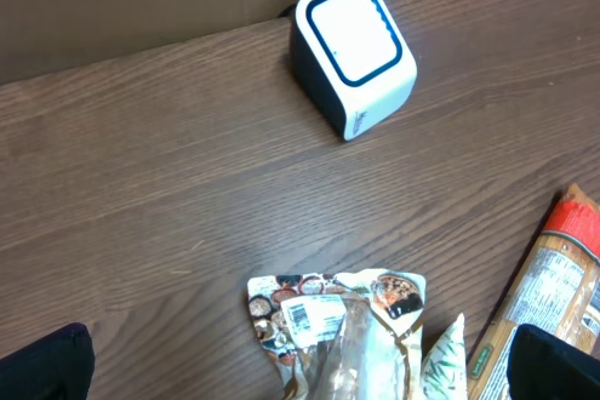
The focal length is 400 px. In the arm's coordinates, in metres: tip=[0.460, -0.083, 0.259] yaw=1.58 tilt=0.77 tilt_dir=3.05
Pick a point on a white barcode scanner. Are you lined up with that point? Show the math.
White barcode scanner: at (354, 66)
Going straight down, the gripper lands at: (263, 337)
Error right in the picture ≈ 0.071 m
Error up in the picture ≈ 0.232 m
Picture right, in the arm's axes = (cos(yaw), sin(yaw)) = (cos(1.58), sin(1.58)) = (-0.009, 1.000)
Picture up, in the arm's axes = (-sin(yaw), cos(yaw)) = (-1.000, -0.009)
Move = error right · picture right + error up · picture up = 0.071 · (-0.009, 1.000) + 0.232 · (-1.000, -0.009) = (-0.233, 0.069) m
Goal = tip + move = (0.460, -0.083) + (-0.233, 0.069) = (0.227, -0.014) m
Length of the move = √((-0.233)² + 0.069²) = 0.243 m
Lined up (within 0.02 m)? 0.243 ≥ 0.02, so no
